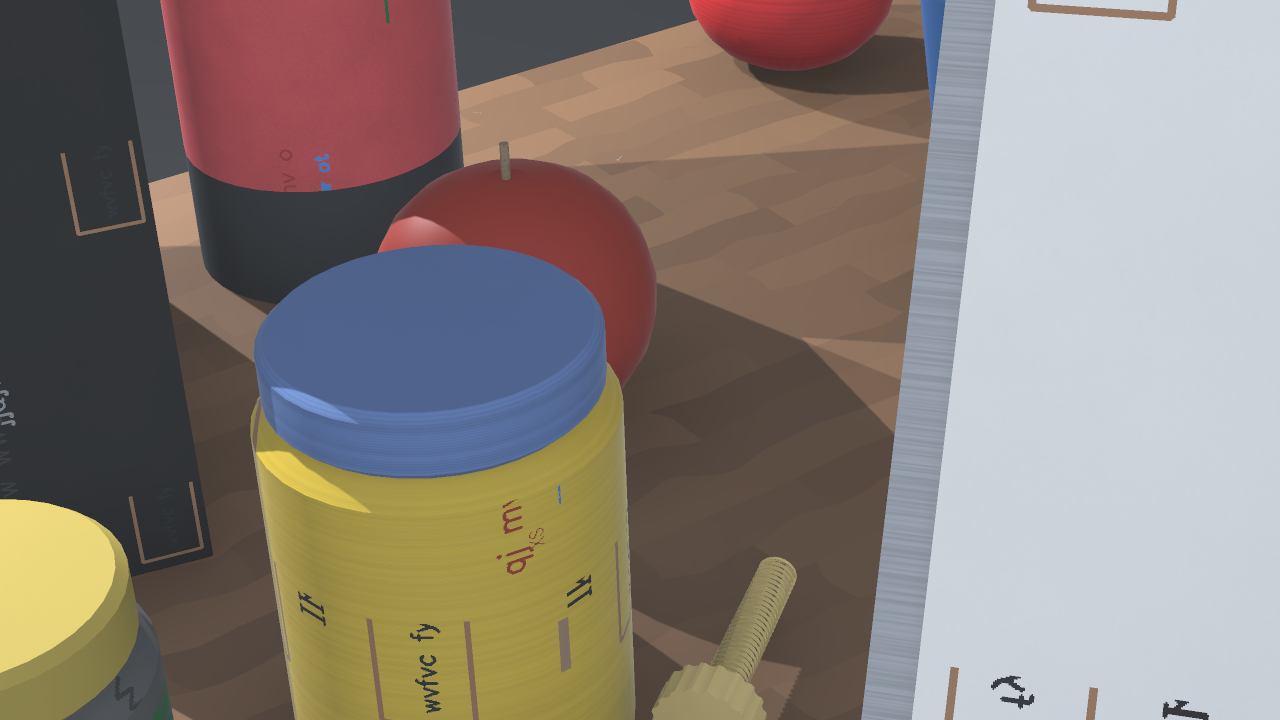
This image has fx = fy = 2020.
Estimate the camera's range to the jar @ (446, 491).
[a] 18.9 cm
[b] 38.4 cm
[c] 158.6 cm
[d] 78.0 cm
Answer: b
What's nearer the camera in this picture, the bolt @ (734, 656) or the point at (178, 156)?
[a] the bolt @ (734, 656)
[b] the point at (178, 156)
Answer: a
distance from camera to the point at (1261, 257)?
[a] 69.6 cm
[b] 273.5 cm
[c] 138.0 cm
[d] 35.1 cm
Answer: d
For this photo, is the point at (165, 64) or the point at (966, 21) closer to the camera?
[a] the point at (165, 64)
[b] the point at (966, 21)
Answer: b
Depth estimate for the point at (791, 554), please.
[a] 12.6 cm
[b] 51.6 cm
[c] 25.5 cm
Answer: b
